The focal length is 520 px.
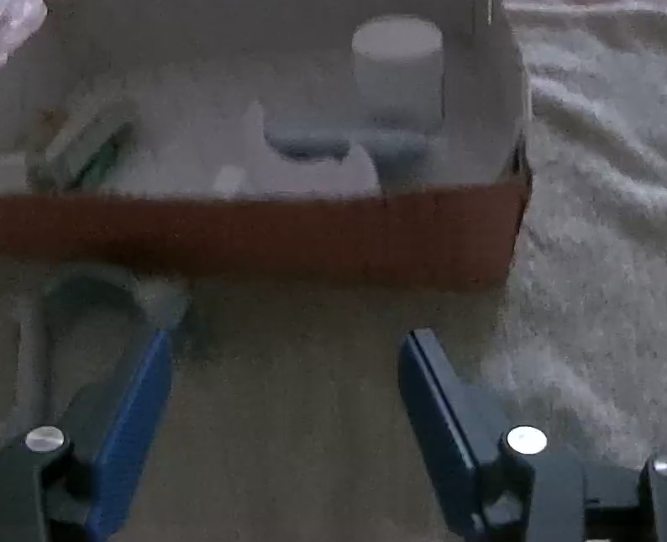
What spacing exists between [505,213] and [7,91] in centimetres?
28.4

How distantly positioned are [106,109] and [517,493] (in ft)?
0.883

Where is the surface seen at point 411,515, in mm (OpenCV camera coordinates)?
(25, 74, 143)

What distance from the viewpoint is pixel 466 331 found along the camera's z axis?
176 millimetres

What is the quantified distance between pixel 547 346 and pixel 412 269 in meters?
0.056

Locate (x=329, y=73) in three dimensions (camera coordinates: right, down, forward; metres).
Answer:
(-0.001, -0.109, 0.270)

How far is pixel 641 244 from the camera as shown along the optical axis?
183mm

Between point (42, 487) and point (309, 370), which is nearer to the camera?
point (42, 487)

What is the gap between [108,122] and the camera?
242 mm

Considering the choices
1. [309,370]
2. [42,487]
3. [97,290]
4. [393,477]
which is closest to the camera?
[42,487]

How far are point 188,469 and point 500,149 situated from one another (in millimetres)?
180

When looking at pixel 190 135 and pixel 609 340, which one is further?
pixel 190 135

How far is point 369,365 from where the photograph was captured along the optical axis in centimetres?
17.4

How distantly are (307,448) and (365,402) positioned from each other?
0.080ft

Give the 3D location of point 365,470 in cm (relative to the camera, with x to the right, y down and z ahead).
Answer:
(1.1, 6.3, 15.3)

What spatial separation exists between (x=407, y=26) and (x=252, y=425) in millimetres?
178

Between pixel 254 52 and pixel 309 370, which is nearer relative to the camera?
pixel 309 370

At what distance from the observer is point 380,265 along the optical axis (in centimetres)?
18.1

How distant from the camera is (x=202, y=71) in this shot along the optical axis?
0.291 meters

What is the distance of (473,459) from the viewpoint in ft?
0.256

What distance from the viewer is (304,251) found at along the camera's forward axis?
0.179 m

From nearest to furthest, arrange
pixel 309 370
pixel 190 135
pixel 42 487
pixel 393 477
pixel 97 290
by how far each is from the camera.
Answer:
pixel 42 487 → pixel 393 477 → pixel 309 370 → pixel 97 290 → pixel 190 135

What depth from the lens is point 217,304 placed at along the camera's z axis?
7.66 inches
